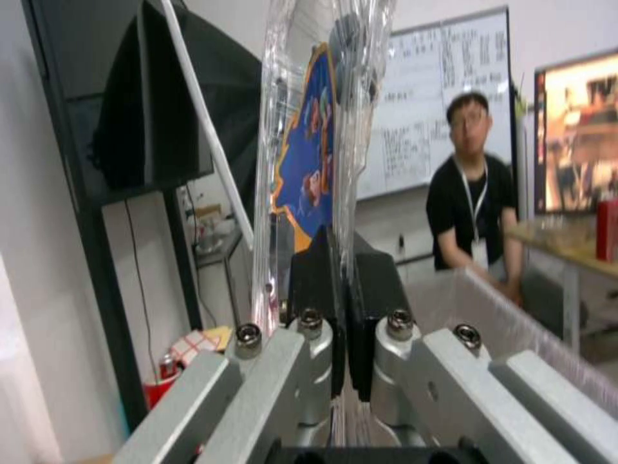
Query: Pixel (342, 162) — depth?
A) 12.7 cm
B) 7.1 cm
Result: A)
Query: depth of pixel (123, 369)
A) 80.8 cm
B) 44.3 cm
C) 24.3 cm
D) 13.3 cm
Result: A)
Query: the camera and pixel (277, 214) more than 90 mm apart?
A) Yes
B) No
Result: A)
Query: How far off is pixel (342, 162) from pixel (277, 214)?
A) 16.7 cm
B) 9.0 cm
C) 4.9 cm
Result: C)
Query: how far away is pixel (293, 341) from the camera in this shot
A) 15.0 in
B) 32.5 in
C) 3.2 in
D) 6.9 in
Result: C)
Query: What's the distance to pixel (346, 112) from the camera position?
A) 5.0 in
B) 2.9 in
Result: A)
